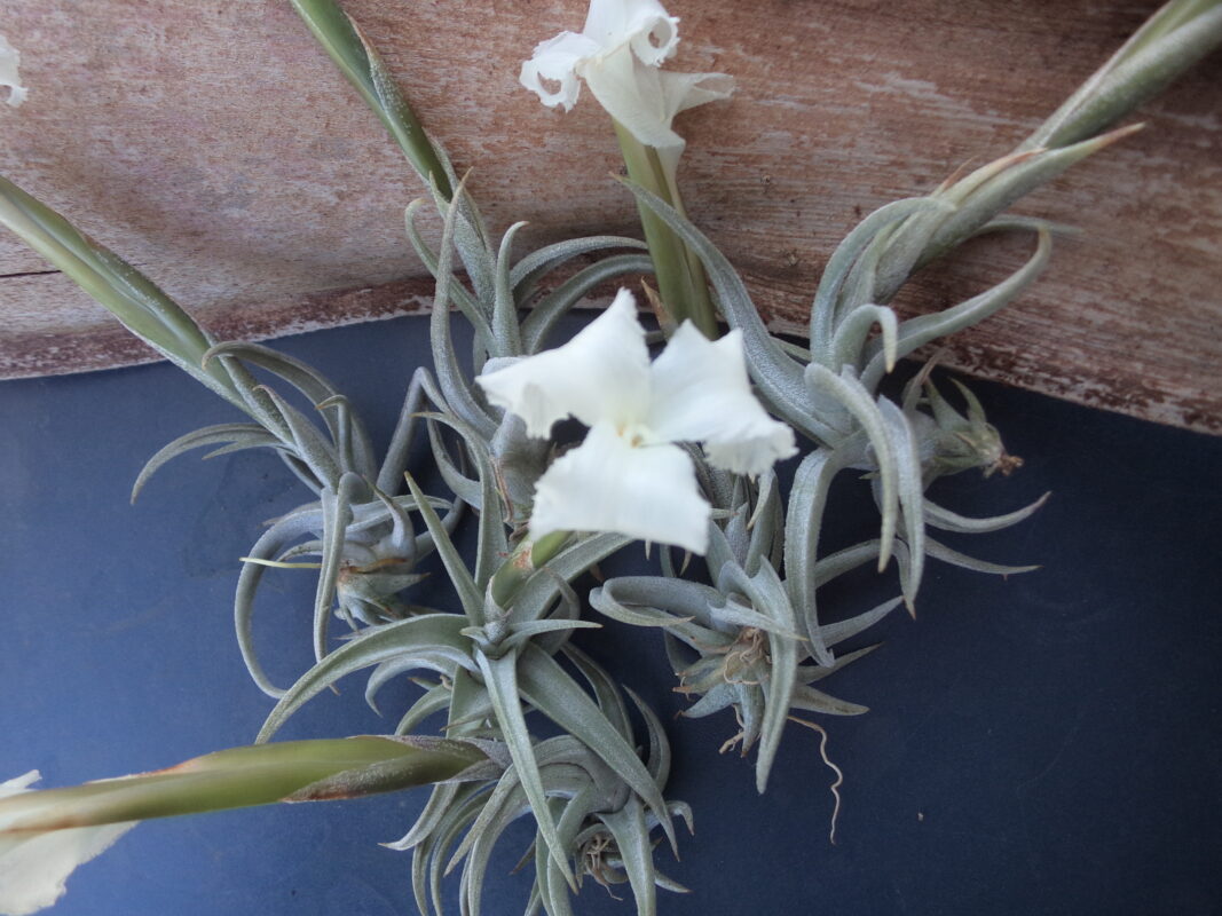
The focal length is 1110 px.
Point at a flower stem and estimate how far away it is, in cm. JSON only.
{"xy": [667, 243], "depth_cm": 23.8}
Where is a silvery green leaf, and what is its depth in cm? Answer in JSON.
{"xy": [750, 324], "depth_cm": 22.4}
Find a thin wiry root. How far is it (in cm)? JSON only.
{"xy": [828, 766], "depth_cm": 28.3}
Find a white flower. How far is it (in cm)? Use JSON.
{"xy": [638, 426], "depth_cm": 17.9}
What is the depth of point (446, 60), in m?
0.24
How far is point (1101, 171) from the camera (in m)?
0.21
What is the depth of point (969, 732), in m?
0.27
